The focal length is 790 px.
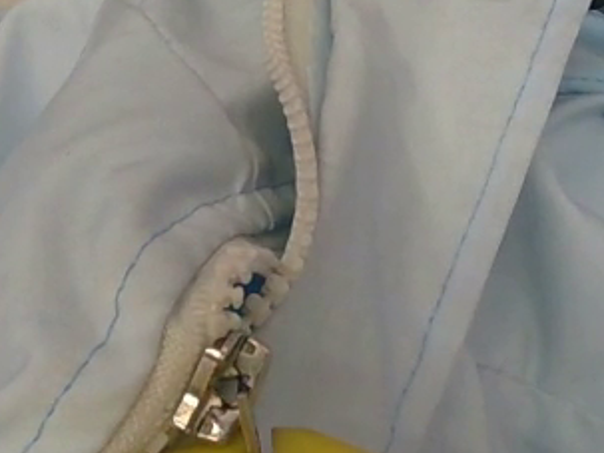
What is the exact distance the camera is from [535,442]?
6.27 inches

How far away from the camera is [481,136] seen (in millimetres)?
131

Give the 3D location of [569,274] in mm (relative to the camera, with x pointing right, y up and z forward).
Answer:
(54, -9, 161)

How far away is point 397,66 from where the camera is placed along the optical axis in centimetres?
13.2

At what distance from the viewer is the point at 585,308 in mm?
161

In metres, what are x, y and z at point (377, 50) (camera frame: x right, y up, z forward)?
(0.013, 0.030, 0.131)

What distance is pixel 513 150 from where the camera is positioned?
13.0 cm

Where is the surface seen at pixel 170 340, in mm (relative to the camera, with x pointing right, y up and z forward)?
(-16, -13, 93)

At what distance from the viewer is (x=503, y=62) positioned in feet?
0.436

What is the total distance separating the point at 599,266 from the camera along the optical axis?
0.527 feet

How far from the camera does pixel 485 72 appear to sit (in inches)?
5.23

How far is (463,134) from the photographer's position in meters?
0.131
